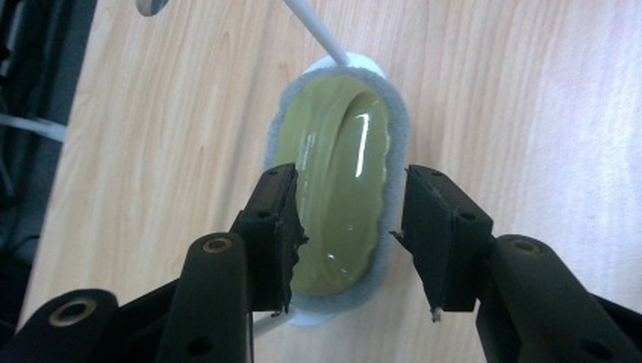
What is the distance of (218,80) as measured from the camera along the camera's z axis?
269mm

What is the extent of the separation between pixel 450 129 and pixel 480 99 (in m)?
0.02

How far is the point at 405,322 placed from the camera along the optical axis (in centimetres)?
19.5

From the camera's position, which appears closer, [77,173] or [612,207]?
[612,207]

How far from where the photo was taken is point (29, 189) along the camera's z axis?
1211 millimetres

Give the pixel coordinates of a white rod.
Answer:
(317, 29)

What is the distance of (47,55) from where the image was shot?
4.232ft

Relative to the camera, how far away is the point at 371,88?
16.6 cm

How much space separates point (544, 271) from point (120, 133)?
341mm

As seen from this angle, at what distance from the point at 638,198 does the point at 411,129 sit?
0.12m

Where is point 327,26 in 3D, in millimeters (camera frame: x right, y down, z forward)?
(6, -111, 235)

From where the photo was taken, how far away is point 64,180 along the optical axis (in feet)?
1.08

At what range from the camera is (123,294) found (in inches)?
11.06

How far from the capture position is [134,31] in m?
0.32

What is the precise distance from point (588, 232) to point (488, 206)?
0.05 meters

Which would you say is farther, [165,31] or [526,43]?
[165,31]

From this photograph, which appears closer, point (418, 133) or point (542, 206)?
point (542, 206)

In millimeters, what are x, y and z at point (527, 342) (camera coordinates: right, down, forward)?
(33, 26, 51)
